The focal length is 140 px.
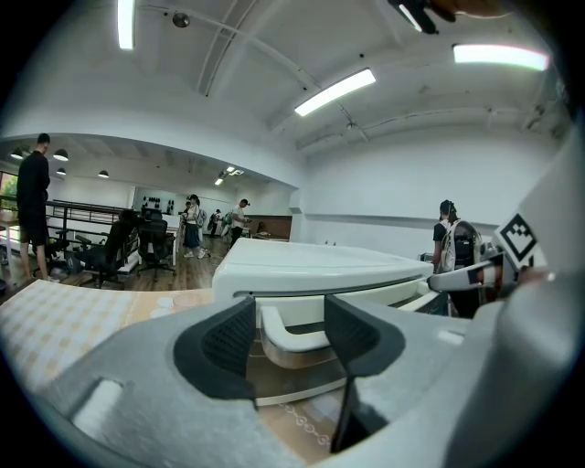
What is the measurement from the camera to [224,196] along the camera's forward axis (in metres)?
5.000

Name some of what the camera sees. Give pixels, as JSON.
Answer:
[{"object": "single door handle", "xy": [292, 337]}]

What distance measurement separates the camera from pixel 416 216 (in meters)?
1.742

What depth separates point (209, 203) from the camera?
4738 mm

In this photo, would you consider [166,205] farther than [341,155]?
Yes

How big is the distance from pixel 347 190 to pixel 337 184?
0.309 m

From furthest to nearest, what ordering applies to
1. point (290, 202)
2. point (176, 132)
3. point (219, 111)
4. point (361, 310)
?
point (290, 202), point (219, 111), point (176, 132), point (361, 310)

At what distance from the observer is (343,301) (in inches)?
3.08

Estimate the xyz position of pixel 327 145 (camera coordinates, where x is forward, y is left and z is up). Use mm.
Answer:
(2975, -891, 2044)

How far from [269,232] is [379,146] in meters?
3.994

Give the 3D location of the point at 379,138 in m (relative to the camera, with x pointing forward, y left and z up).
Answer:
(2.171, -1.776, 1.834)

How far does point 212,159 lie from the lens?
2.238 meters

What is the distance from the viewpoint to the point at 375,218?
2.342 m

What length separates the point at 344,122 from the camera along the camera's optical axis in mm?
2298

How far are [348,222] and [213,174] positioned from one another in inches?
194.00

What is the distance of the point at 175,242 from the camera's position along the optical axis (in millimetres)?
2188

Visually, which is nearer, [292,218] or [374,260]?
[374,260]

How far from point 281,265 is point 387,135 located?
3293 millimetres
